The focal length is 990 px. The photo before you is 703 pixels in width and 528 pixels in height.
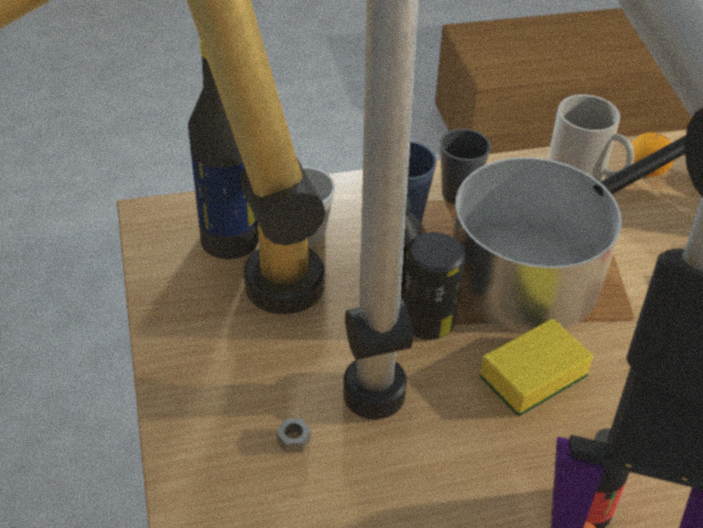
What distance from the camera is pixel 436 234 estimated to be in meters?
1.143

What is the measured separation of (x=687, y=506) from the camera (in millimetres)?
604

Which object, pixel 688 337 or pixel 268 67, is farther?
pixel 268 67

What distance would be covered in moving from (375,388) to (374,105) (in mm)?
365

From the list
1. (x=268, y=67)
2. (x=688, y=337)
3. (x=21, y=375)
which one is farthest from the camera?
(x=21, y=375)

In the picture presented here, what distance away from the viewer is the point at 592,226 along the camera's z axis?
126.4 cm

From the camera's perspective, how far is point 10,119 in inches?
102.09

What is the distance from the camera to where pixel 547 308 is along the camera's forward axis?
1.170 meters

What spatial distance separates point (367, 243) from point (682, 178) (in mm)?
670

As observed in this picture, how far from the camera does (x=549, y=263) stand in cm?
128.3

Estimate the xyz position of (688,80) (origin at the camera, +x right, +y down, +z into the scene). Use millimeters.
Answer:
(182, -99, 530)

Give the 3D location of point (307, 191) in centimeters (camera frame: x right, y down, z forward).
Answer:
(-4.9, -8.0, 110.1)

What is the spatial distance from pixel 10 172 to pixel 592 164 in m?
1.588

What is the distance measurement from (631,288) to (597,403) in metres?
0.199

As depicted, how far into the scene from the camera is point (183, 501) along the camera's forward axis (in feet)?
3.372

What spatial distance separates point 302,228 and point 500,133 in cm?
140.1

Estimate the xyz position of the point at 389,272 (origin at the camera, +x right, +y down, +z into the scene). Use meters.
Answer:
(0.037, 0.008, 0.968)

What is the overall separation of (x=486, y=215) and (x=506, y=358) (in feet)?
0.824

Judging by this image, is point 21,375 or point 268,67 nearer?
point 268,67

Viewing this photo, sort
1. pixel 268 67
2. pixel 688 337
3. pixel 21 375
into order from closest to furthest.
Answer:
1. pixel 688 337
2. pixel 268 67
3. pixel 21 375

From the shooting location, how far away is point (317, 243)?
1.305 metres

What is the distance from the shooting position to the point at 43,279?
7.180ft
